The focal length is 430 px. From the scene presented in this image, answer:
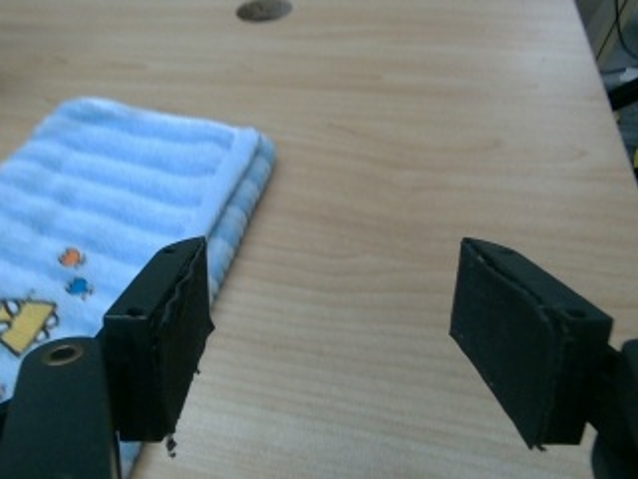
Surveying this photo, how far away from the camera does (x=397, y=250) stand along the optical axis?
201 millimetres

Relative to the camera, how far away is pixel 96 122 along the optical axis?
0.771ft

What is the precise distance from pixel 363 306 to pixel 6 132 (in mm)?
262

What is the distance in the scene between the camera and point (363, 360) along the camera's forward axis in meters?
0.168

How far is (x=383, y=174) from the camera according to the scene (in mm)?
234

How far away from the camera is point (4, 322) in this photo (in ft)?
0.544

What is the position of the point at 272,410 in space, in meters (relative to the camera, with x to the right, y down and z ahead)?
(-0.017, 0.062, 0.157)

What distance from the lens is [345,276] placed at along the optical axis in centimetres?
19.3

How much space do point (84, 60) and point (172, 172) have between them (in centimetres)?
19.3

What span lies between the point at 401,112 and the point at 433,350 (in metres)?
0.156

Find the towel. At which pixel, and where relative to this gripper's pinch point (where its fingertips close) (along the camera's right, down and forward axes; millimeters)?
(60, 240), offset (-120, -6, 78)

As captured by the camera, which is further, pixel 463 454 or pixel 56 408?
pixel 463 454

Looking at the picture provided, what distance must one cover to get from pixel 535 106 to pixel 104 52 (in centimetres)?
31.8

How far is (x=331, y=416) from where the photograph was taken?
155mm

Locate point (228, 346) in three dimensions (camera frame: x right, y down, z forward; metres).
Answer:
(-0.037, 0.043, 0.173)

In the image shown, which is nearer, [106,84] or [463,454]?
[463,454]

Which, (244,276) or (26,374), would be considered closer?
(26,374)

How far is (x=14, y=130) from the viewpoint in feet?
0.901
